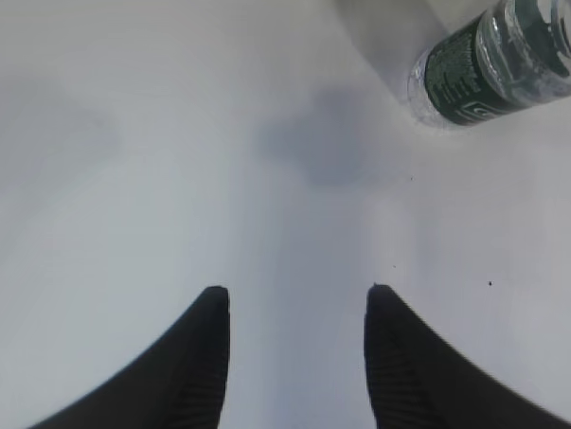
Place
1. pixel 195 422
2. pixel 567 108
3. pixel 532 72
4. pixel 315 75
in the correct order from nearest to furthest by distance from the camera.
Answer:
pixel 195 422, pixel 532 72, pixel 315 75, pixel 567 108

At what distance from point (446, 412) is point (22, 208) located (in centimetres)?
27.3

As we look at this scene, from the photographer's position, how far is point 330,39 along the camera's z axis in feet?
1.02

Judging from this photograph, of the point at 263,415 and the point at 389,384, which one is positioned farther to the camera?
the point at 263,415

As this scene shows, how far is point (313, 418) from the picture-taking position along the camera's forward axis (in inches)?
12.12

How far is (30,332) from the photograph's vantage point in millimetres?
276

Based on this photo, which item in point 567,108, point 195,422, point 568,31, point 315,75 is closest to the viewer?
point 195,422

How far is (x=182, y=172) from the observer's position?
0.959 feet

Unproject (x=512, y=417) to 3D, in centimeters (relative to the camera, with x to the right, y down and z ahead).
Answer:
(3.2, 2.8, 6.6)

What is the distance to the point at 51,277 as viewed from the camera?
27.8 cm

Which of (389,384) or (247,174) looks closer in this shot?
(389,384)

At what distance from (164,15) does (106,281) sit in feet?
0.55

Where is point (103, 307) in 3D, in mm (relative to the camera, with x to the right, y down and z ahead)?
(-108, 55, 283)

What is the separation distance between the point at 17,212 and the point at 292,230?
16.3 cm

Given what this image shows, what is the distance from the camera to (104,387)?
77 millimetres

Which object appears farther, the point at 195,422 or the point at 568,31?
the point at 568,31

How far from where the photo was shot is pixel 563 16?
0.642ft

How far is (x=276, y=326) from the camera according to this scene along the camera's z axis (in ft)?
0.99

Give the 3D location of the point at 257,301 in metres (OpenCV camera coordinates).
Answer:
(-0.018, 0.056, 0.301)

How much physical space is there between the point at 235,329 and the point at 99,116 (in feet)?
0.51

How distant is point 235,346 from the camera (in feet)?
0.98

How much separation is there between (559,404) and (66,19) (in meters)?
0.42

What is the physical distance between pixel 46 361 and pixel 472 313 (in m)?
0.28
